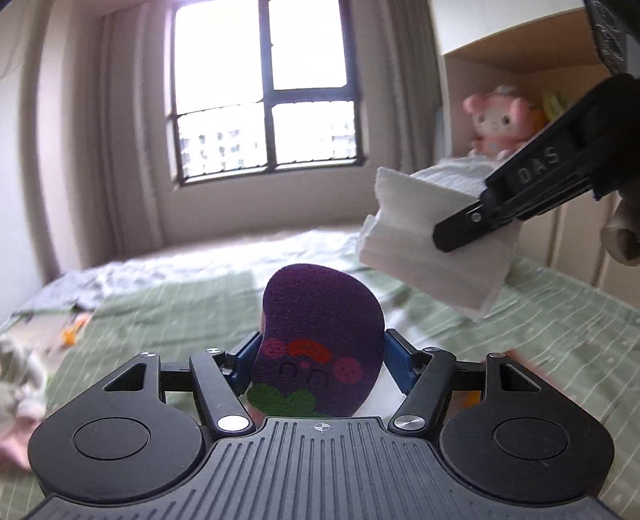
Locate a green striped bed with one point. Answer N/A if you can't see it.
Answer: (180, 320)
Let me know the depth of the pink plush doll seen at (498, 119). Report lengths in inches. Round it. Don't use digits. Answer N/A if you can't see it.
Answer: forty-two inches
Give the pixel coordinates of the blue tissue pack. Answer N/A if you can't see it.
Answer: N/A
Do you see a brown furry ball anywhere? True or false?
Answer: false
